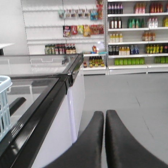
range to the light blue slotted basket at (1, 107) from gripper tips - 16.1 inches.
